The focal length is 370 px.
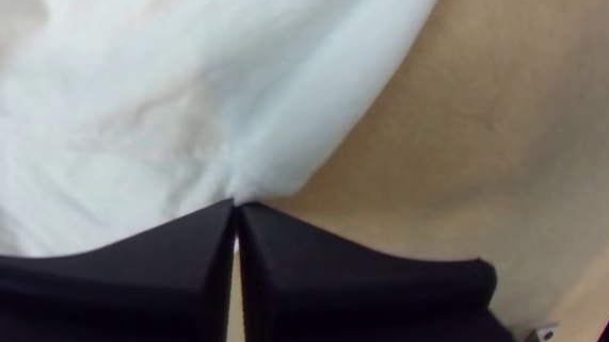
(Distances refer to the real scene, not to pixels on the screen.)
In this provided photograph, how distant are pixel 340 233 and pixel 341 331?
8.3cm

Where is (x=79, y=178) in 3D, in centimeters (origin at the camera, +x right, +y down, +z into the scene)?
(-8.1, 0.5, 11.6)

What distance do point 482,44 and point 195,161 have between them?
95 mm

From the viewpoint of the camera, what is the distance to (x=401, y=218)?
12.4 cm

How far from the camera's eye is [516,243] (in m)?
0.134

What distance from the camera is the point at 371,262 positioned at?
2.26 inches

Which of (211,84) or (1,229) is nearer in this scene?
(211,84)

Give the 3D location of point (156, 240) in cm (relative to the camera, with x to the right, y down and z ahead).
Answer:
(-2.7, 1.4, 6.5)

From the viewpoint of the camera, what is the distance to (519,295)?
0.501 ft

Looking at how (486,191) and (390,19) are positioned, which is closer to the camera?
(390,19)

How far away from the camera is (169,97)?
0.325ft

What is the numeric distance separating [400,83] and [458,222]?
0.193 ft

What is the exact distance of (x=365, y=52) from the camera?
91mm

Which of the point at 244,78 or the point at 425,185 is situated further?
the point at 425,185

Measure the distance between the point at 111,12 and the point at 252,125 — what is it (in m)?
0.053

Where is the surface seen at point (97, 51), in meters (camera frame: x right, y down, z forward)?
(-0.060, -0.034, 0.091)

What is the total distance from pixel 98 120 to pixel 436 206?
0.382 feet

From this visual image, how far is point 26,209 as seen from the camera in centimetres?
12.4

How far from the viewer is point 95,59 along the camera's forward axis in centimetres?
9.2

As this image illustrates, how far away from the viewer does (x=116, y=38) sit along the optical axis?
0.089 metres

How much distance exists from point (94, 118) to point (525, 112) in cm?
14.2
